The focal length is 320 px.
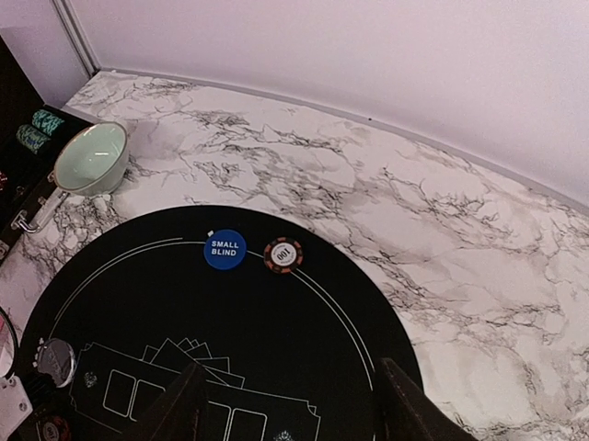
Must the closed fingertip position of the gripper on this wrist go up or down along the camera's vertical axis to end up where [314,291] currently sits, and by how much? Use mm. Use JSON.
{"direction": "down", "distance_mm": 24}

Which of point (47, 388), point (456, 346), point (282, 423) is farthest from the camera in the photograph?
point (456, 346)

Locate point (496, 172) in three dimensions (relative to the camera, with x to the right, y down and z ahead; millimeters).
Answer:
(314, -69, 402)

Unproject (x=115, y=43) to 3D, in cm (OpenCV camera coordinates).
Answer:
(-36.9, -37.6, 54.4)

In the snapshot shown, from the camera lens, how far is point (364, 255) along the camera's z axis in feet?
1.129

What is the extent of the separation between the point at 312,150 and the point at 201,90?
23.9 cm

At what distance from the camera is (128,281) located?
336mm

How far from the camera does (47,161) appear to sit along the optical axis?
0.407m

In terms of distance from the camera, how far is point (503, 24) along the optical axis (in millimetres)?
255

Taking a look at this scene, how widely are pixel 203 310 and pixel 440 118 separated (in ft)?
1.341

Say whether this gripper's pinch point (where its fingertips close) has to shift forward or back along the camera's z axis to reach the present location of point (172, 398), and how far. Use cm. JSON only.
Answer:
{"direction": "back", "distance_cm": 2.4}

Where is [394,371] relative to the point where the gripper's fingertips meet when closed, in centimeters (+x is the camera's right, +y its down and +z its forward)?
(3.0, -0.7, -1.2)

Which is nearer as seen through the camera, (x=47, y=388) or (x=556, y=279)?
(x=47, y=388)

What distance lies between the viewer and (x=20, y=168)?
1.406ft

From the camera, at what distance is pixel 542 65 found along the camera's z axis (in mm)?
265

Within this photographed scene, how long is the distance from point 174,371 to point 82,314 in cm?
14.0

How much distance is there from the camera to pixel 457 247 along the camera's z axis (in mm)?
342

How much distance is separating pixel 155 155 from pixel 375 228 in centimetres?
32.4

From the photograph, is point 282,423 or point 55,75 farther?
point 55,75

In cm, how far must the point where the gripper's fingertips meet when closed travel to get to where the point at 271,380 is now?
21.4

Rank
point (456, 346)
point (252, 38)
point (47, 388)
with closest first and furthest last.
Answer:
point (47, 388)
point (456, 346)
point (252, 38)

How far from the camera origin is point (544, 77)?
275 mm

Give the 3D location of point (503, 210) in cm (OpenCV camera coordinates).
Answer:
(29.6, -1.0, 36.4)

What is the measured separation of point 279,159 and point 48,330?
0.381 meters

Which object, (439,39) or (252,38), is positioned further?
(252,38)

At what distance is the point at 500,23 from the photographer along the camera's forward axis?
257 millimetres

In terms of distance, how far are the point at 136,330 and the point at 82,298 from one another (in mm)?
91
